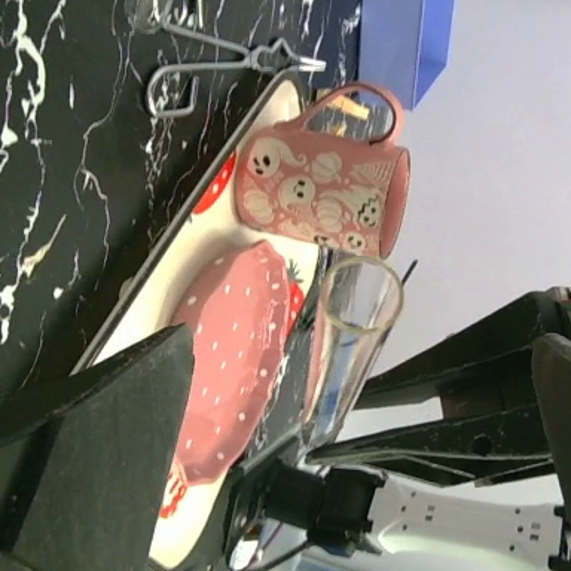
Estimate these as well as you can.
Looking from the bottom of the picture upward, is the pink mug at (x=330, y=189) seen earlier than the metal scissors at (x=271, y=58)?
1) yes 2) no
1
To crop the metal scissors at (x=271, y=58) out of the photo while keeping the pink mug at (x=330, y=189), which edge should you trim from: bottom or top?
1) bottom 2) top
2
